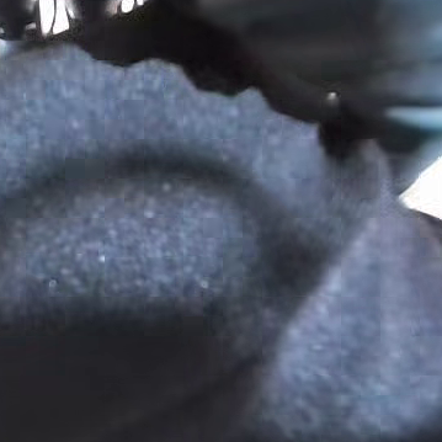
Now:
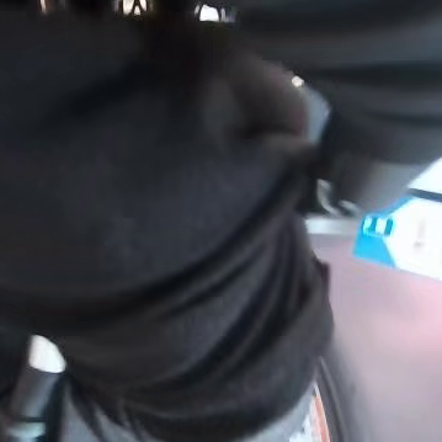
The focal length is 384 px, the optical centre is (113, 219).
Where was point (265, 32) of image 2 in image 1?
on the gripper
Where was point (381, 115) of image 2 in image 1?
on the gripper
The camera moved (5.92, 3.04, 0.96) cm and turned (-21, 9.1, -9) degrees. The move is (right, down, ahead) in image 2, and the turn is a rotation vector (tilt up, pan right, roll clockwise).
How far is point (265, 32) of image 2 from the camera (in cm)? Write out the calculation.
Same point in image 1: it moves with the camera, so can't triangulate
Depth ≈ 5.9 cm
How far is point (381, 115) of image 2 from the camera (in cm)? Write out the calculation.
Same point in image 1: it moves with the camera, so can't triangulate
Depth ≈ 6.3 cm
